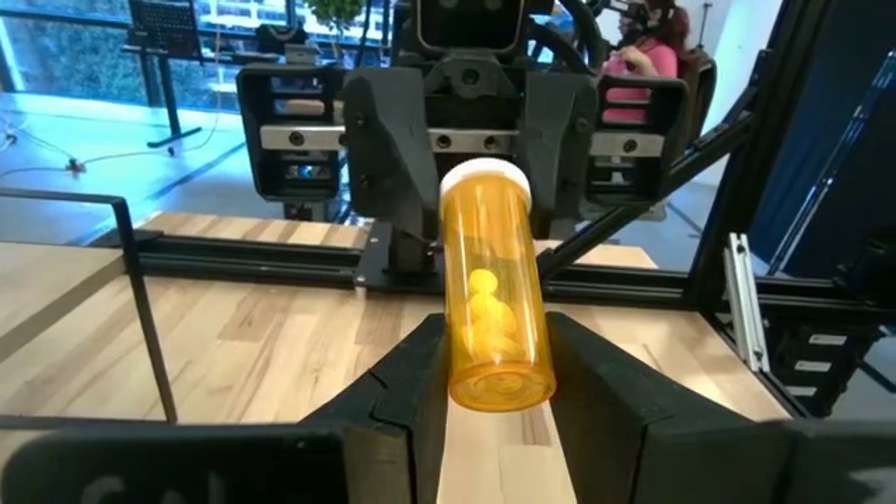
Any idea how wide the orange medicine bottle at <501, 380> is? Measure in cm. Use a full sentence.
The orange medicine bottle at <501, 380> has a width of 2.1 centimeters.
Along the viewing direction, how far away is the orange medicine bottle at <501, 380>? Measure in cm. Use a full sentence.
The orange medicine bottle at <501, 380> appears at a camera distance of 9.2 centimeters.
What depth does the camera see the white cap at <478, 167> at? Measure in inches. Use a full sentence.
In camera coordinates, the white cap at <478, 167> has a depth of 4.7 inches.
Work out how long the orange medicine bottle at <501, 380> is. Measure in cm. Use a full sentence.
From one end to the other, the orange medicine bottle at <501, 380> is roughly 6.3 centimeters.
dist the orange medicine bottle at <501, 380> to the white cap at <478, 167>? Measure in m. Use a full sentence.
In the real scene, the orange medicine bottle at <501, 380> and the white cap at <478, 167> are separated by 0.056 meters, point to point.
